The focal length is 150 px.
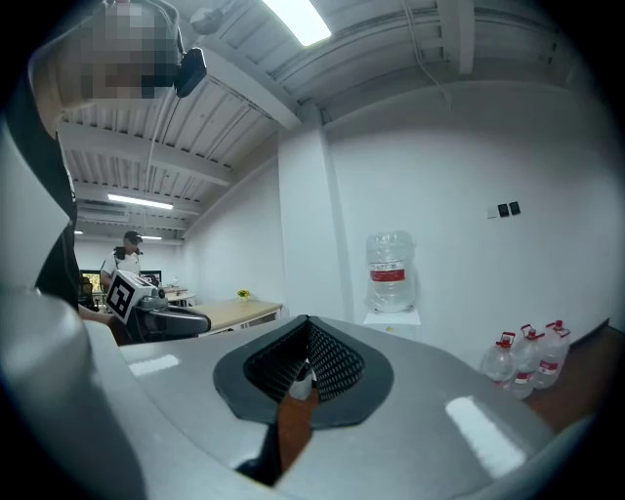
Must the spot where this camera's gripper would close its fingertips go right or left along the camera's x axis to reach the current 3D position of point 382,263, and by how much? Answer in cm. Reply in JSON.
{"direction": "right", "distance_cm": 38.7}

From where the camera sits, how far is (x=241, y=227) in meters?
2.198

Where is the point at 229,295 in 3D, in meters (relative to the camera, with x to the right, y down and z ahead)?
(-1.478, 0.891, 2.373)

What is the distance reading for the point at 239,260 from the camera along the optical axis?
7.170 feet

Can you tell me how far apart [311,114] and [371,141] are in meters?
0.717

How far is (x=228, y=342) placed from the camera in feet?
0.203

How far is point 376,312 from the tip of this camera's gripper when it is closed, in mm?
860

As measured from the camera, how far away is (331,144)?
138.5 cm

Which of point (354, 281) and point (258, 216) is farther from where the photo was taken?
point (258, 216)

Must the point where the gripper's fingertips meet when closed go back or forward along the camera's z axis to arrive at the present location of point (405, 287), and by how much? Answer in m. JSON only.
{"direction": "forward", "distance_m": 0.580}

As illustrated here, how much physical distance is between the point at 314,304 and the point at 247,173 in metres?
2.110

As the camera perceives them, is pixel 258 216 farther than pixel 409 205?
Yes

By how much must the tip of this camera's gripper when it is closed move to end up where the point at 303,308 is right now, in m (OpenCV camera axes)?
(-0.064, 0.486, 1.108)

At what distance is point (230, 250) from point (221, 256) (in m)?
0.418

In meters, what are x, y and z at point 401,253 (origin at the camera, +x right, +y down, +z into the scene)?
(0.473, 0.040, 0.700)

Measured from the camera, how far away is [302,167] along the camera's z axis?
128.9cm

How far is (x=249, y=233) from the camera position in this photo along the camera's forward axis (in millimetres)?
2066

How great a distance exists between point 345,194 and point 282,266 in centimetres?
102.6

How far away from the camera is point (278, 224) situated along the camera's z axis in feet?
5.707

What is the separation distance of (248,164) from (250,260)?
1507 mm

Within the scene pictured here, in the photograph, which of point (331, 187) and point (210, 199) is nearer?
point (331, 187)

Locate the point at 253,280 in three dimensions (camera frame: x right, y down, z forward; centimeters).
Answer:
(-82.0, 49.5, 197.6)

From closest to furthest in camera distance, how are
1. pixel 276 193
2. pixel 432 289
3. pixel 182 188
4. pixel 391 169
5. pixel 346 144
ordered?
pixel 432 289 → pixel 391 169 → pixel 346 144 → pixel 276 193 → pixel 182 188

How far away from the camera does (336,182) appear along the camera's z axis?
1.331 metres

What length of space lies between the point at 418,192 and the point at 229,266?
2785mm

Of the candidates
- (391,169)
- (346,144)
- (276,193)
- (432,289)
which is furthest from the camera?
(276,193)

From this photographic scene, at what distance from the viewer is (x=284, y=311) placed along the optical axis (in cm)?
163.9
